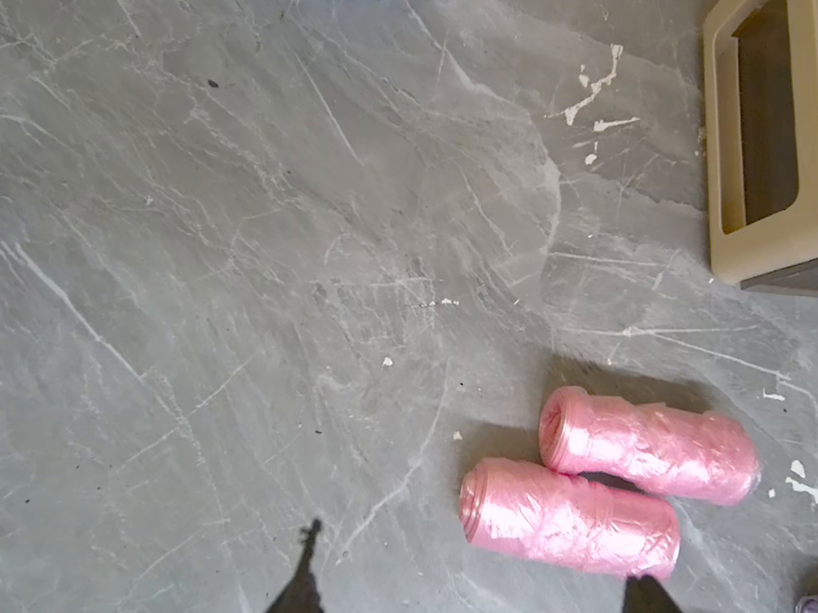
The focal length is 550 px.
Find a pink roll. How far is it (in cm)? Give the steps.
Location: (544, 517)
Edges: (460, 496), (679, 542)
Size in pixels = √((679 − 460)² + (542 − 496)²) = 224 px
True size ≈ 10.2 cm
Distance from the camera = focal length × true size ÷ size in pixels = 550 × 10.2 ÷ 224 = 25.0 cm
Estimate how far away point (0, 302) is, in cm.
25.2
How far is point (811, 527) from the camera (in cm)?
29.9
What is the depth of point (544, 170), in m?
0.308
